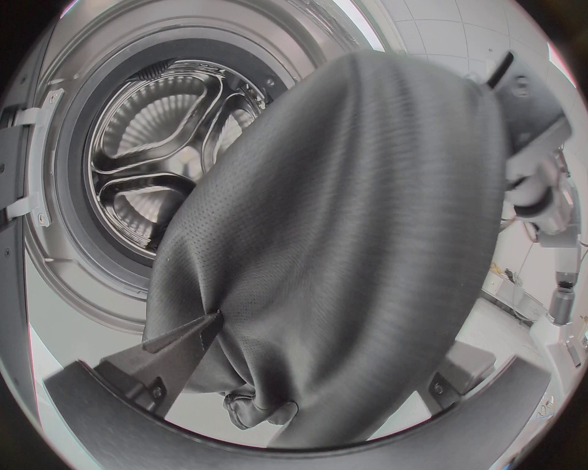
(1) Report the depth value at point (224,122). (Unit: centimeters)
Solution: Roughly 35.0 cm.
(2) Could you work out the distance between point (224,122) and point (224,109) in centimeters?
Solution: Roughly 3.8 cm.
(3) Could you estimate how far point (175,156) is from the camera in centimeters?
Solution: Roughly 30.5 cm.
